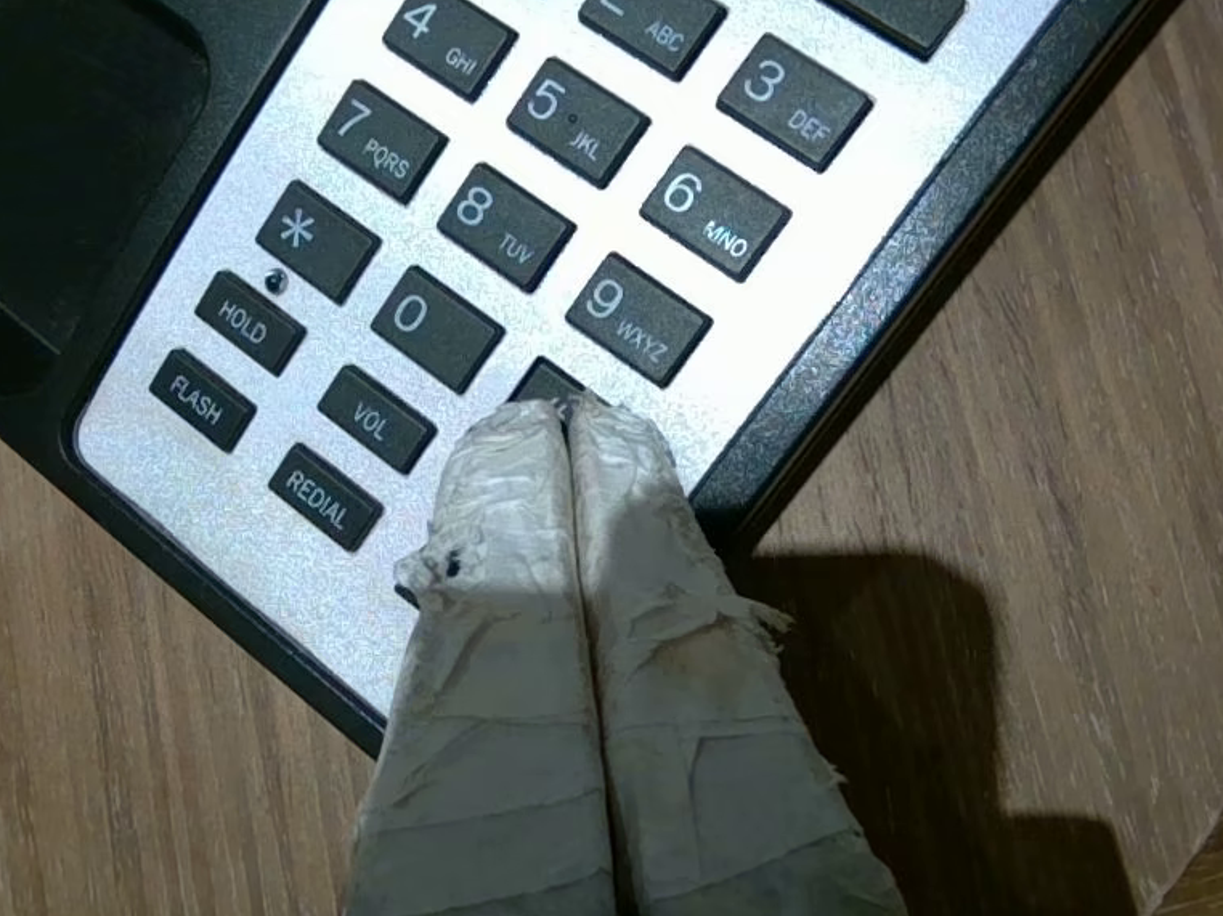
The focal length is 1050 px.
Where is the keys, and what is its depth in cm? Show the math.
Location: (504, 225)
Endpoints: (455, 193), (553, 261)
Size in pixels = √((553 − 455)² + (261 − 193)²) = 119 px
True size ≈ 1.4 cm
Depth = focal length × true size / size in pixels = 1050 × 1.4 / 119 = 12.4 cm
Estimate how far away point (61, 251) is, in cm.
14.9
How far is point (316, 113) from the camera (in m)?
0.129
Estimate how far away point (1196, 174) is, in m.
0.145
